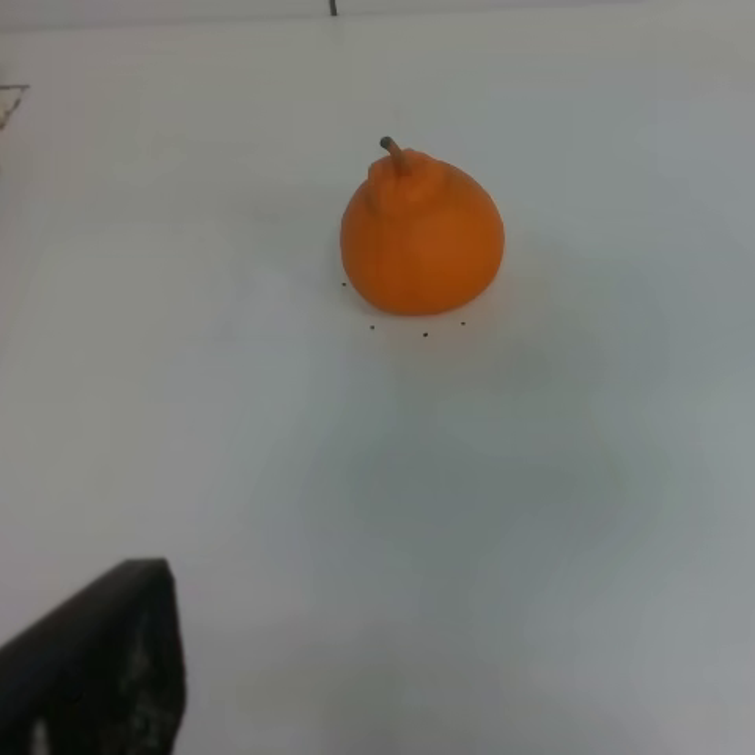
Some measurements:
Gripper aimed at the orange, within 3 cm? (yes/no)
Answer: No.
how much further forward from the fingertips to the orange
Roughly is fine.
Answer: 36 cm.
